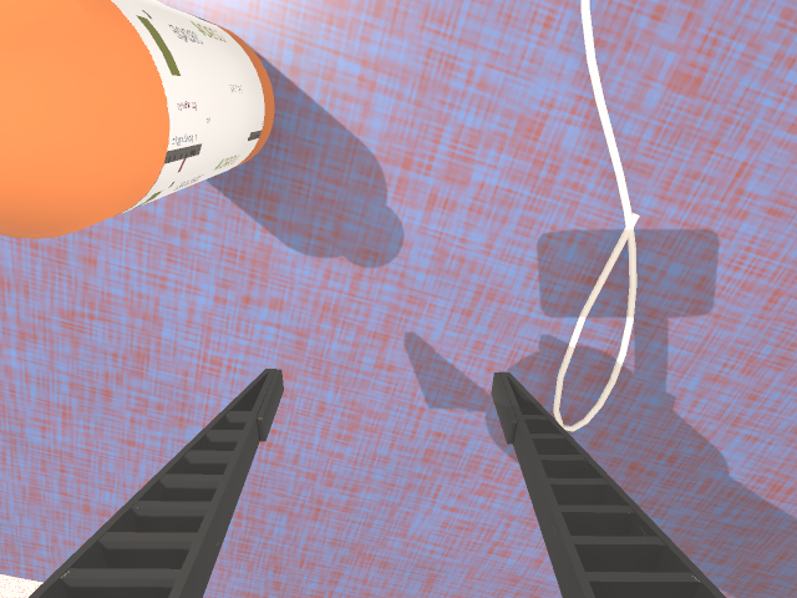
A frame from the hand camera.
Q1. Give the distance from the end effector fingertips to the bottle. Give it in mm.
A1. Around 93mm to the bottle.

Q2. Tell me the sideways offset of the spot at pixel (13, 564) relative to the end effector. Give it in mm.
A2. Looks like 260mm left.

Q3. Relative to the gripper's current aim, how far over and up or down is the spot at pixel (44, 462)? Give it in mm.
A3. Adjust 209mm left and 126mm down.

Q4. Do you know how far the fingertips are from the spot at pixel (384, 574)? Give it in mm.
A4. The fingertips are 239mm from the spot at pixel (384, 574).

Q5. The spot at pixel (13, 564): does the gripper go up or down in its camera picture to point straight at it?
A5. The answer is down.

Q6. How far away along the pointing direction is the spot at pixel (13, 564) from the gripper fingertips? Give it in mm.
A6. The spot at pixel (13, 564) is 94mm ahead.

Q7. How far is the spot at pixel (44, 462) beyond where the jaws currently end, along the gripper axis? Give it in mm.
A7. Roughly 95mm ahead of the tips.

